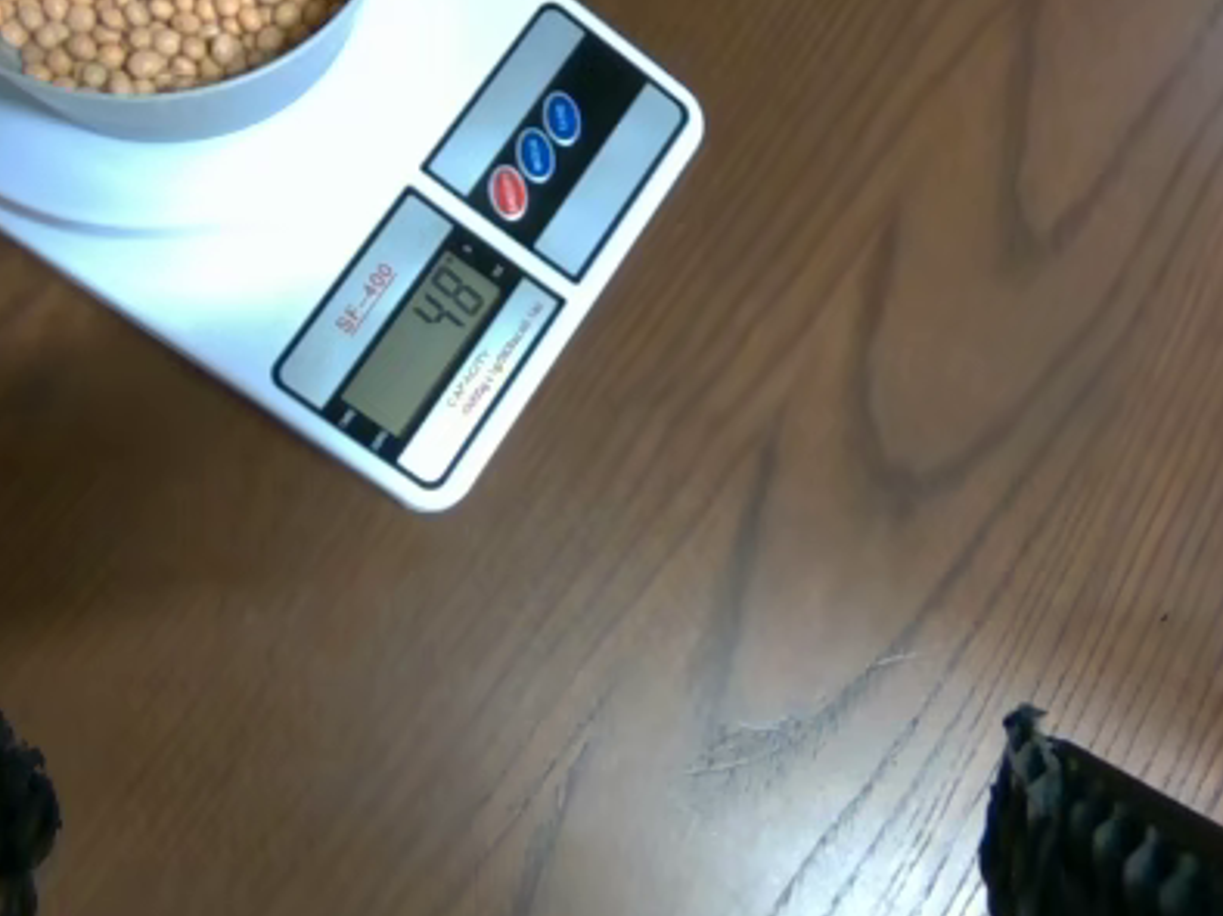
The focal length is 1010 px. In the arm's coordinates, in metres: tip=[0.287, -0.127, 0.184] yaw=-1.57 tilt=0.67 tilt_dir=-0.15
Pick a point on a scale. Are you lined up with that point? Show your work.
Scale: pixel (364, 249)
Going straight down, the gripper lands at: (435, 698)
Gap right in the image ≈ -0.024 m
Gap up in the image ≈ 0.121 m
Image right, in the arm's axes = (cos(yaw), sin(yaw)) = (cos(-1.57), sin(-1.57)) = (0.001, -1.000)
Image up, in the arm's axes = (-sin(yaw), cos(yaw)) = (1.000, 0.001)
Move = gap right × image right + gap up × image up = -0.024 × (0.001, -1.000) + 0.121 × (1.000, 0.001) = (0.121, 0.024) m
Goal = tip + move = (0.287, -0.127) + (0.121, 0.024) = (0.408, -0.103) m
Length of the move = √(0.121² + 0.024²) = 0.123 m
Lined up (within 0.02 m)? 0.123 ≥ 0.02, so no
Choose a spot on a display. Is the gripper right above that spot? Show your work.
Display: pixel (398, 377)
Going straight down, the gripper lands at: (435, 698)
Gap right in the image ≈ -0.013 m
Gap up in the image ≈ 0.086 m
Image right, in the arm's axes = (cos(yaw), sin(yaw)) = (cos(-1.57), sin(-1.57)) = (0.001, -1.000)
Image up, in the arm's axes = (-sin(yaw), cos(yaw)) = (1.000, 0.001)
Move = gap right × image right + gap up × image up = -0.013 × (0.001, -1.000) + 0.086 × (1.000, 0.001) = (0.086, 0.013) m
Goal = tip + move = (0.287, -0.127) + (0.086, 0.013) = (0.373, -0.114) m
Length of the move = √(0.086² + 0.013²) = 0.087 m
Lined up (within 0.02 m)? 0.087 ≥ 0.02, so no
